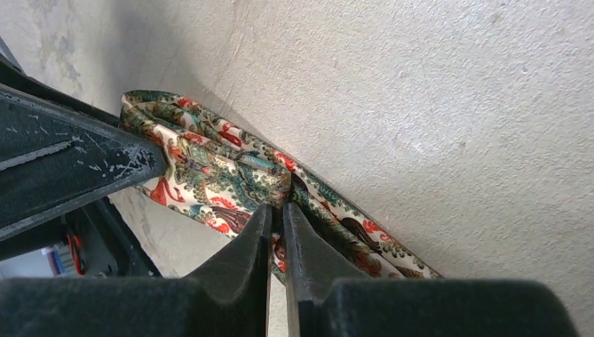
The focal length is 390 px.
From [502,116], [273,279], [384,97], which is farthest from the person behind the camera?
[384,97]

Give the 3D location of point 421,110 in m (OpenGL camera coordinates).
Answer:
(0.036, 0.017, -0.113)

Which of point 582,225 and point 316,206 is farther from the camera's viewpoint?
point 316,206

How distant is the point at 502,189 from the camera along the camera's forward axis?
0.103m

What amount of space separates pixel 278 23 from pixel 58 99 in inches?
4.70

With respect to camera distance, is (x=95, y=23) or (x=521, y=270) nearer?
(x=521, y=270)

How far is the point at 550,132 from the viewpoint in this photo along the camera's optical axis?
93mm

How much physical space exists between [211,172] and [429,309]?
0.127 m

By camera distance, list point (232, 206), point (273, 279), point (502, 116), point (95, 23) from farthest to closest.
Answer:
point (95, 23) → point (232, 206) → point (502, 116) → point (273, 279)

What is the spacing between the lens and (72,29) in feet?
0.857

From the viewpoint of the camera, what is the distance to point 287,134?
5.86 inches

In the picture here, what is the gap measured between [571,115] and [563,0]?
1.00 inches

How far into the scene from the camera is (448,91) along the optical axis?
0.106 meters

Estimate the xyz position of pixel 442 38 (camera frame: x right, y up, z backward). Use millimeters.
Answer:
(39, 35, -105)

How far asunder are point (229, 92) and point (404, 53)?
0.264ft

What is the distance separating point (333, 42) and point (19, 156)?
0.120 meters

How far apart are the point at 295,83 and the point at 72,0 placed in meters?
0.203

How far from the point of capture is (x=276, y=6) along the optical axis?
13.9 cm

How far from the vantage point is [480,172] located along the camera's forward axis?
106 mm

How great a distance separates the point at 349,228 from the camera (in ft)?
0.434

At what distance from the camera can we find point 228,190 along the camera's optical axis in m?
0.149

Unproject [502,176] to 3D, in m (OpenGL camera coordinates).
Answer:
(0.054, -0.002, -0.102)

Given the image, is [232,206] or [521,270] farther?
[232,206]
